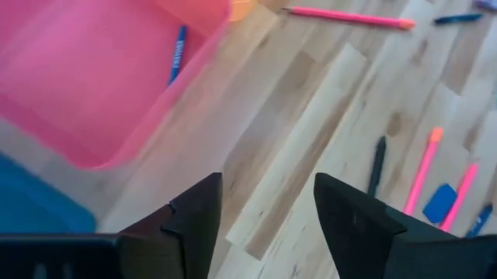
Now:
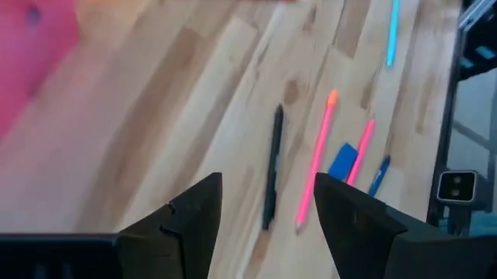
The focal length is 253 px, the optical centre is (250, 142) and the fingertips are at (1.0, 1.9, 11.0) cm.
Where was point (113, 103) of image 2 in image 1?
[235, 117]
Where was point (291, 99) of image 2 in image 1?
[394, 132]
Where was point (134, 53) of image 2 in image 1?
[256, 72]
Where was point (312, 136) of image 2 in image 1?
[411, 171]
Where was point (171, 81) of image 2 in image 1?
[285, 102]
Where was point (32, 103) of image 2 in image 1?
[172, 113]
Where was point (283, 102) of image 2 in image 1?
[386, 134]
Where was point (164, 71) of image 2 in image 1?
[279, 92]
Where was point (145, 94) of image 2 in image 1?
[262, 112]
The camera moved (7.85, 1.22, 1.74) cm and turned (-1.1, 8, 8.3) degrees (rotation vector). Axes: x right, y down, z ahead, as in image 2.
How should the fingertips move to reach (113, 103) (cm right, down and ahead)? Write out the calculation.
Match in image 1: (235, 117)
Lens distortion: small
With the camera's turn undone = (235, 117) rotated by (1.1, -8, -8.3) degrees = (195, 117)
Shift in x = 195 - 113 = 82 px
Pixels from centre = 195 - 250 = -55 px
Depth = (focal length * move right - pixels from centre * move ahead) / shift = (253 * 7.85 - (-55) * 1.74) / 82 = (1986.05 - (-95.7)) / 82 = 2081.75 / 82 = 25.4 cm
Right of the camera = (x - centre x) * depth / focal length = (113 - 250) * 25.4 / 253 = -13.8 cm
Down from the camera = (y - centre y) * depth / focal length = (103 - 142) * 25.4 / 253 = -3.9 cm
Offset = (right, down, depth) - fingertips = (-13.8, -3.9, 25.4) - (1.0, 1.9, 11.0) = (-14.8, -5.8, 14.4) cm
Would closing now pinch that exact spot? no
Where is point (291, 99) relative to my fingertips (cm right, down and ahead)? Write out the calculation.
Match in image 1: (394, 132)
Lens distortion: small
With the camera's turn undone = (394, 132) rotated by (1.1, -8, -8.3) degrees = (348, 111)
Shift in x = 348 - 291 = 57 px
Pixels from centre = 348 - 250 = 98 px
Depth = (focal length * move right - pixels from centre * move ahead) / shift = (253 * 7.85 - 98 * 1.74) / 57 = (1986.05 - 170.52) / 57 = 1815.53 / 57 = 31.9 cm
Right of the camera = (x - centre x) * depth / focal length = (291 - 250) * 31.9 / 253 = 5.2 cm
Down from the camera = (y - centre y) * depth / focal length = (99 - 142) * 31.9 / 253 = -5.4 cm
Offset = (right, down, depth) - fingertips = (5.2, -5.4, 31.9) - (1.0, 1.9, 11.0) = (4.2, -7.3, 20.9) cm
Would closing now pinch that exact spot? no
